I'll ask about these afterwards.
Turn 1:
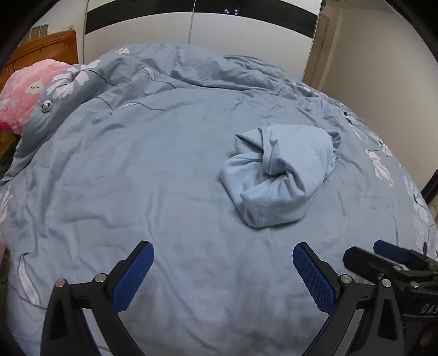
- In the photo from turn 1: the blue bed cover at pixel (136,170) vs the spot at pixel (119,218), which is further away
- The blue bed cover at pixel (136,170).
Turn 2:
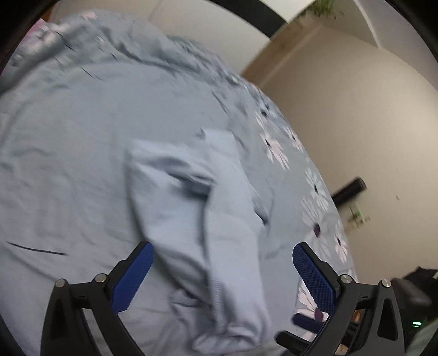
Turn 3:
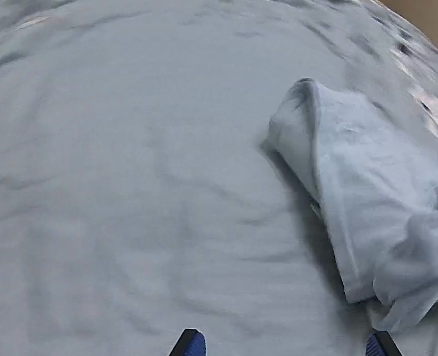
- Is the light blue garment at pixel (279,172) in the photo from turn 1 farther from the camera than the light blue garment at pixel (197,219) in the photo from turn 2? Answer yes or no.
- No.
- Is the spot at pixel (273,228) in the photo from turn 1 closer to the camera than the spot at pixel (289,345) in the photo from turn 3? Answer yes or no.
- Yes.
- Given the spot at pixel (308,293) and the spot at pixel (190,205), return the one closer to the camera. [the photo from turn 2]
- The spot at pixel (190,205).
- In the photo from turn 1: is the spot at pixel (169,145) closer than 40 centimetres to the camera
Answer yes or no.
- Yes.
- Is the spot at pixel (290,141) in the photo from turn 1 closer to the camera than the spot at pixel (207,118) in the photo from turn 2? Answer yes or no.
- Yes.
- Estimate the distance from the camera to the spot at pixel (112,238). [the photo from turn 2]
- Around 18.3 centimetres.
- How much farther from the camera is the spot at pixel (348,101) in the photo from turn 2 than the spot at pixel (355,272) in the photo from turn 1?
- 131.5 centimetres.
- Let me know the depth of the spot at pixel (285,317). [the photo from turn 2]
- Around 25.8 centimetres.
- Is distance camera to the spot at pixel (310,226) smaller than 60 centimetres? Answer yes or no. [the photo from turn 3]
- Yes.
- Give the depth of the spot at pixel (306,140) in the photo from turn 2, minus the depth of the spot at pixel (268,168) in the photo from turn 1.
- 183.8 centimetres.
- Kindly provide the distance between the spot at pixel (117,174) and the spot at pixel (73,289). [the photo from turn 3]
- Around 10.5 centimetres.
